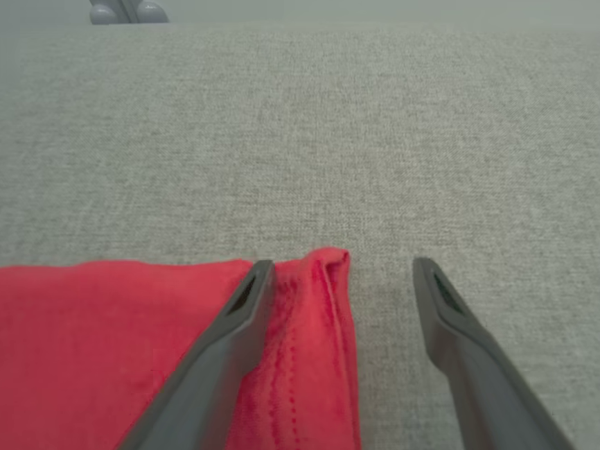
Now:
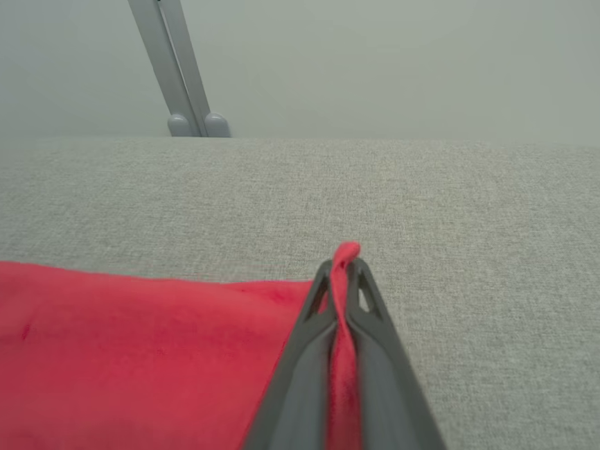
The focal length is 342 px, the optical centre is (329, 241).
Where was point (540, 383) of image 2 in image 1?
out of view
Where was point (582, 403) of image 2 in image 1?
out of view
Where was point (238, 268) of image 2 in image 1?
[152, 220]
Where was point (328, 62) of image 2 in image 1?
out of view
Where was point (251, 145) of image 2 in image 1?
[181, 29]
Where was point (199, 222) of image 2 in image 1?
[93, 147]
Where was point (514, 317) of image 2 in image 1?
[574, 282]
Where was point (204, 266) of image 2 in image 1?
[97, 219]
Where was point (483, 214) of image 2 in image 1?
[518, 125]
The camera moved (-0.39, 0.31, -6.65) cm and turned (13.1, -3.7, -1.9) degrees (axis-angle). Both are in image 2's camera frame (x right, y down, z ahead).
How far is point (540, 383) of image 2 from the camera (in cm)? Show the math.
In image 1: out of view, so can't triangulate
Depth: about 14.3 cm
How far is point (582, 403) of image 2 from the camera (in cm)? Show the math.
In image 1: out of view, so can't triangulate
Depth: about 13.8 cm
